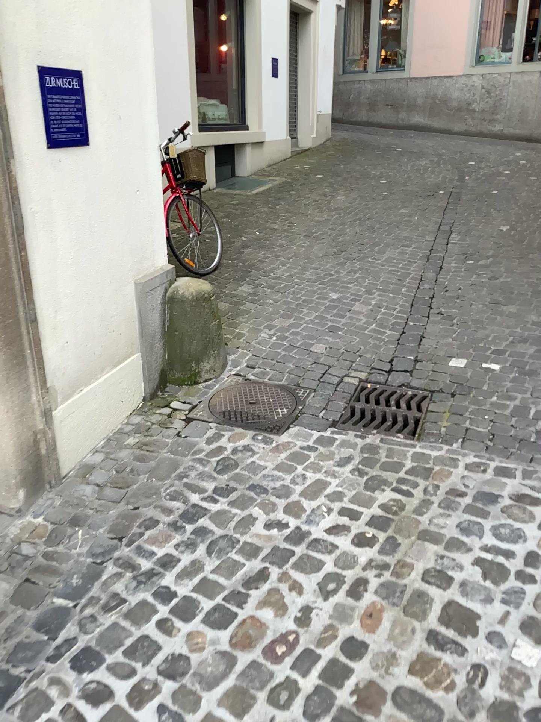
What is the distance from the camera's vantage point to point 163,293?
319 cm

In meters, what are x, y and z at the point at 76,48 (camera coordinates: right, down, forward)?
(-0.75, -1.19, 2.32)

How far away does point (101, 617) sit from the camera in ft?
6.09

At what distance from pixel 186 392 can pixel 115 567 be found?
4.26 feet

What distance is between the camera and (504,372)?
330cm

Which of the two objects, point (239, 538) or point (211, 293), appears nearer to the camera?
point (239, 538)

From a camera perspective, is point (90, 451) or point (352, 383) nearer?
point (90, 451)

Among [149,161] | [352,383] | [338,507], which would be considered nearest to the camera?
[338,507]

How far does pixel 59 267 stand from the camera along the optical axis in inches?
93.0

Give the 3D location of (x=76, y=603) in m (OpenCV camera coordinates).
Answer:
(-0.62, 0.80, 1.91)

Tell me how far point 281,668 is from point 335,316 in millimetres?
2762

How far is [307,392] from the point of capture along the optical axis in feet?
10.6

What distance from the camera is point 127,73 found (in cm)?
270

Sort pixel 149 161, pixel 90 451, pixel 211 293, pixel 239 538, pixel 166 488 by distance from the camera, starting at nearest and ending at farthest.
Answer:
1. pixel 239 538
2. pixel 166 488
3. pixel 90 451
4. pixel 149 161
5. pixel 211 293

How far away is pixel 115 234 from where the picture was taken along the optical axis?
8.97 feet

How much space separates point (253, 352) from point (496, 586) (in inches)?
81.5

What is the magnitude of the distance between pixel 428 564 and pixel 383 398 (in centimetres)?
126

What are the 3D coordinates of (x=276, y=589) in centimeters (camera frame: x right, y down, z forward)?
(2, 77, 194)

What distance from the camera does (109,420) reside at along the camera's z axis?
9.37 ft

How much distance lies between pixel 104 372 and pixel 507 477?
181 cm

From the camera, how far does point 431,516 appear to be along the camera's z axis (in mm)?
2236

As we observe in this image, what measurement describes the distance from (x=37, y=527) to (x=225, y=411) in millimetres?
1094
